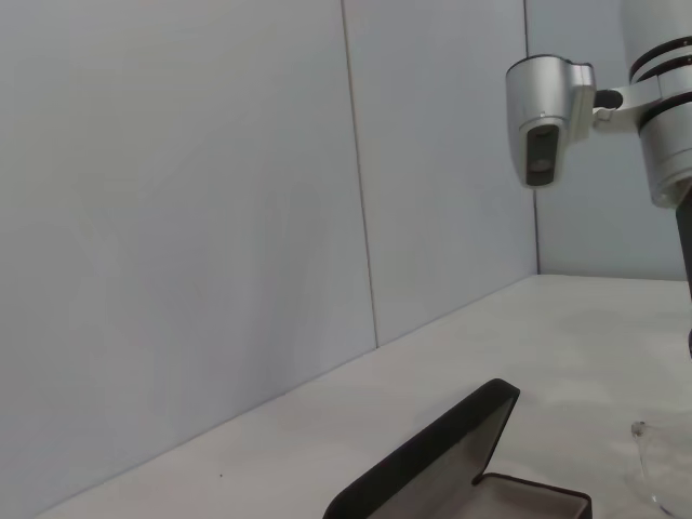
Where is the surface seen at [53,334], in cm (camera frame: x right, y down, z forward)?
(-19.9, 5.0, 46.4)

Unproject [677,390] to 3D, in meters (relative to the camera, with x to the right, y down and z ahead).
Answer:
(0.275, 0.104, 0.540)

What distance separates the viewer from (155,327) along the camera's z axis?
523mm

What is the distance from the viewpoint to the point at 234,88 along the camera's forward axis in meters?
0.568

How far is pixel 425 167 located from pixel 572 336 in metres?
0.254

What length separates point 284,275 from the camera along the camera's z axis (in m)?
0.623

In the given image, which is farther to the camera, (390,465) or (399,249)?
(399,249)

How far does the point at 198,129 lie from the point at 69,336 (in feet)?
0.633

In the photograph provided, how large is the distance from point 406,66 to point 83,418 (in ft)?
1.634

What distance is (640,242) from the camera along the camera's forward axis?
91.1 centimetres

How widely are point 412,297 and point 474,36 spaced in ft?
1.137

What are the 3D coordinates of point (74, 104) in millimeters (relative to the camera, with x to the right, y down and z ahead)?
(-185, -111, 466)

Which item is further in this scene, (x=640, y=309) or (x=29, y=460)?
(x=640, y=309)

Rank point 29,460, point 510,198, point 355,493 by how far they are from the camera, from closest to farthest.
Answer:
point 355,493, point 29,460, point 510,198

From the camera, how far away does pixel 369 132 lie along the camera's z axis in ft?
2.307

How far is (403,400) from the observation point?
58.3cm

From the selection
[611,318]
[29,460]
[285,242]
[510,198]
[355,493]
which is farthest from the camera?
[510,198]

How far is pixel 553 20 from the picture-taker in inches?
36.09

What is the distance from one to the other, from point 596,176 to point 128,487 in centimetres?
73.4

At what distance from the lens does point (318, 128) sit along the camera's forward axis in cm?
64.6

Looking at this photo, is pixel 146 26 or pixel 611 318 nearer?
pixel 146 26

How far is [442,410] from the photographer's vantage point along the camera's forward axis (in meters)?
0.552

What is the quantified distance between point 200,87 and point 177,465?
0.990 feet
